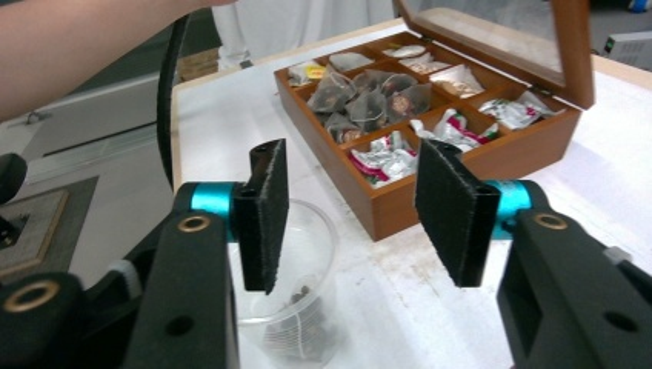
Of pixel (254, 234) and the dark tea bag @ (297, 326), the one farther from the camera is the dark tea bag @ (297, 326).
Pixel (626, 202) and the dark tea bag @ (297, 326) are 10.6 inches apart.
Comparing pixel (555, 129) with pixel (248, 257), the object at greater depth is pixel (555, 129).
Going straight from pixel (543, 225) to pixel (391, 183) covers 6.4 inches.
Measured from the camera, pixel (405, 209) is 10.0 inches away.
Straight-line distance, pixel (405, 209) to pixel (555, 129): 5.6 inches.
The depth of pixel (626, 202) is 10.2 inches.
